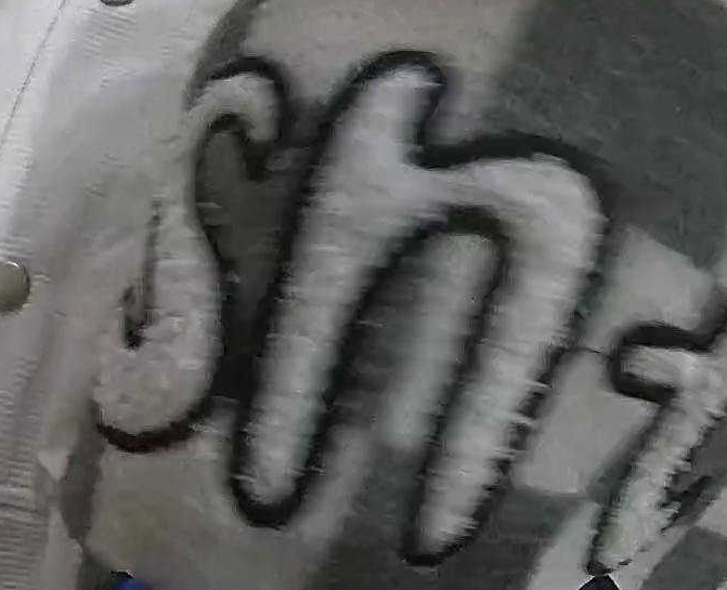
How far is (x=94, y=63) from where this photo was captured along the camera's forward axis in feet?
0.716

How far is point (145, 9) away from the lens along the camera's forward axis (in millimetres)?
227

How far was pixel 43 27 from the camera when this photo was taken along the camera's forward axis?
0.213 metres

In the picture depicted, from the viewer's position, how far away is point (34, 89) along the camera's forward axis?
0.689 ft

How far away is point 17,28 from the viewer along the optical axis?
21.0 cm

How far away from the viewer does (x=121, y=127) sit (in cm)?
21.7

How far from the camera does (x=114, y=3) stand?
223 millimetres

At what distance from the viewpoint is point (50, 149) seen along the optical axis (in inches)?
8.25
